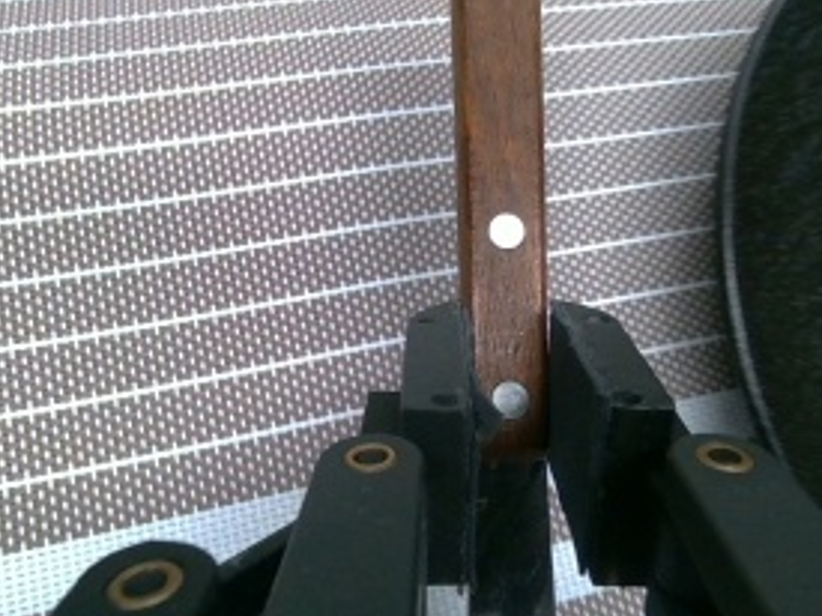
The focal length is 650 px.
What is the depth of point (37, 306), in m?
0.13
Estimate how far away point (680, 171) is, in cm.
15.4
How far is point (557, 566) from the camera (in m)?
0.13
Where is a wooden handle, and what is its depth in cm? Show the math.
Location: (497, 46)
Opposite edges: (461, 225), (541, 222)
Apparent size = √((541 − 461)² + (225 − 222)²) = 80 px
Physical size ≈ 1.2 cm
Depth = focal length × physical size ÷ apparent size = 650 × 1.2 ÷ 80 = 9.8 cm
